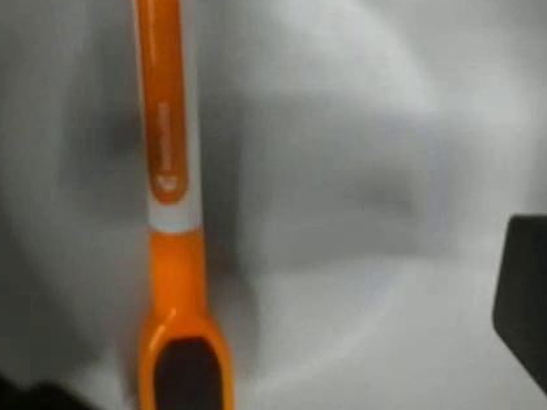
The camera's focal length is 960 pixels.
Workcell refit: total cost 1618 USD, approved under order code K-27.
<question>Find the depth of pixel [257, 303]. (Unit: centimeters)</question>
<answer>I'd say 20.1 cm.</answer>
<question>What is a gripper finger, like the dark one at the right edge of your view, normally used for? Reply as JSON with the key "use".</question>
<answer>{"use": "grasping and holding objects"}</answer>
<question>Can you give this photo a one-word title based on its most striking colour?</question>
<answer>Orange</answer>
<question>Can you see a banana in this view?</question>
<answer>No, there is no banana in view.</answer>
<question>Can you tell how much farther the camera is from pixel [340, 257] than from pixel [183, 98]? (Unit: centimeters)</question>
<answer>Looks like 3.7 cm.</answer>
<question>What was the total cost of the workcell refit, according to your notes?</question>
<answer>The total cost of the refit was 1618 USD.</answer>
